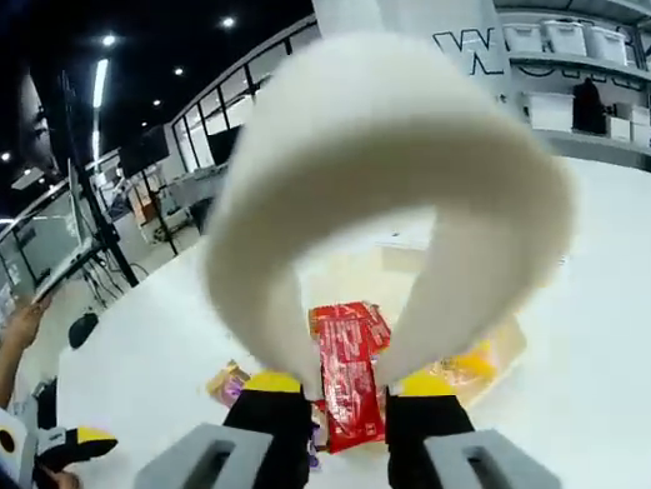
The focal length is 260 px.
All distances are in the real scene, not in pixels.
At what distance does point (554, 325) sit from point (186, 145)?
635.7cm

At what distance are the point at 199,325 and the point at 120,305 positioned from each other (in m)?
0.303

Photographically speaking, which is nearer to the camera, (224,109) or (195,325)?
(195,325)

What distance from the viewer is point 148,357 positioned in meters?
0.275

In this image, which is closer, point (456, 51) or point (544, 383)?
point (544, 383)

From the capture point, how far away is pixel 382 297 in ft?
0.868

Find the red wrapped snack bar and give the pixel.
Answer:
[347, 375]

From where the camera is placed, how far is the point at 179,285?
43.8 cm

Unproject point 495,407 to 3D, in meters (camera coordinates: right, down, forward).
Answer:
(0.116, 0.114, 0.130)

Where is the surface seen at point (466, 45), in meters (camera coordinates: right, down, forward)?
(1.198, -1.773, 1.580)

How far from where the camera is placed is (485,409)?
0.132m

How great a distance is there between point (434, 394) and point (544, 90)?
2.587m

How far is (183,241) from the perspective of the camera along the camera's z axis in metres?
2.971

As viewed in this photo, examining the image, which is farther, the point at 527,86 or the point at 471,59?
the point at 471,59

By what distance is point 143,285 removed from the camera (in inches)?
19.35

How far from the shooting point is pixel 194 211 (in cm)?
243.3

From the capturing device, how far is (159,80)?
3.116 metres

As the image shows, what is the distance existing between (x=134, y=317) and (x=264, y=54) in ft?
13.645
